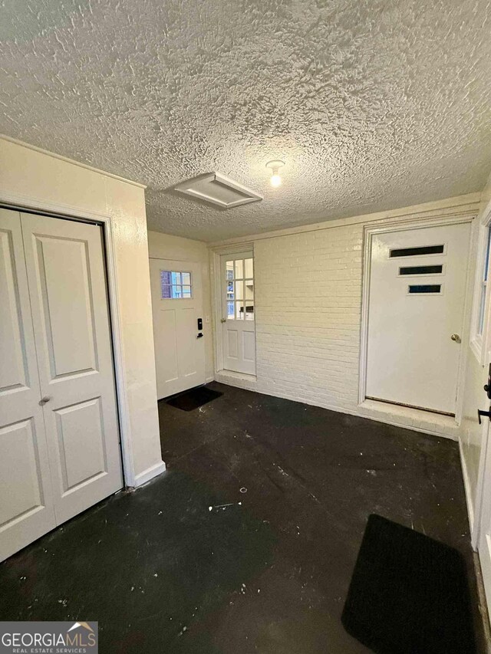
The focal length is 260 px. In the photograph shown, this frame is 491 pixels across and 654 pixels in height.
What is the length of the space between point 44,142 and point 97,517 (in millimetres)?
2295

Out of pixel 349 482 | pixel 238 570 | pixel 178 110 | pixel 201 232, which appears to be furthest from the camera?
pixel 201 232

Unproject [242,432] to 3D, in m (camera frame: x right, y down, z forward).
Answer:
(-0.03, 1.13, 2.81)

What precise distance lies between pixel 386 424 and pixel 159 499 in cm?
242

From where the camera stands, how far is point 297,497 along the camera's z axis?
1897 mm

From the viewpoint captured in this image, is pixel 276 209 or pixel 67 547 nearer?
pixel 67 547

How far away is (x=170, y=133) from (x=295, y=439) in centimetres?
267

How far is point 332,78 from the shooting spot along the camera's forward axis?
1025 mm

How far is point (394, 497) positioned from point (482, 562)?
557mm

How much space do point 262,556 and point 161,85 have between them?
235 centimetres

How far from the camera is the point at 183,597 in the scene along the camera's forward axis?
1.28 meters

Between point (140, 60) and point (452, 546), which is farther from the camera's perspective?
point (452, 546)

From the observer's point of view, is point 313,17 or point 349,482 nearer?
point 313,17

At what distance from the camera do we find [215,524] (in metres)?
1.69

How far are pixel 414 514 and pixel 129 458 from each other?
2.04 m

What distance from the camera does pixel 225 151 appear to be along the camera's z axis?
1.54 meters

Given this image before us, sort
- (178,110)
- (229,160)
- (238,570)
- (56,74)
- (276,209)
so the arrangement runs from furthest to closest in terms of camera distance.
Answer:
(276,209), (229,160), (238,570), (178,110), (56,74)

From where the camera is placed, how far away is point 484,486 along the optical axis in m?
1.39

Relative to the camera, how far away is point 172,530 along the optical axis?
1.65 m

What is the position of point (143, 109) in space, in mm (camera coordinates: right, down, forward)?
(-457, -980, 1171)

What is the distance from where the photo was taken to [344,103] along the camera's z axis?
1158 millimetres

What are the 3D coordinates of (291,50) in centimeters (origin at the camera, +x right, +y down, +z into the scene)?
(16, -96, 90)

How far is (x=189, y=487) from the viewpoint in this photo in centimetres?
202
